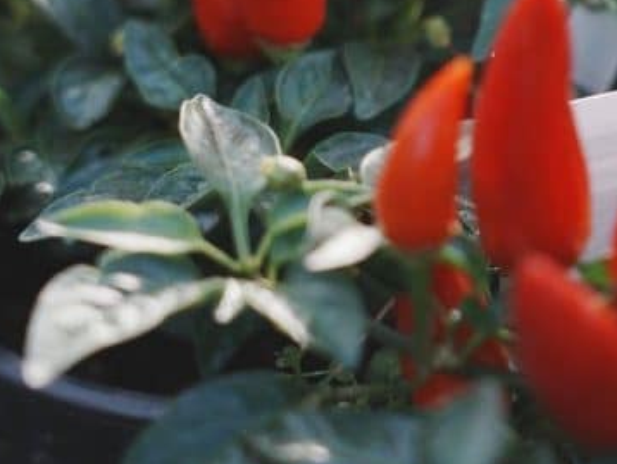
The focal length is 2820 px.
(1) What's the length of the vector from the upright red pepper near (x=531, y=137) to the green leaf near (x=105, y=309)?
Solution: around 6.1 centimeters
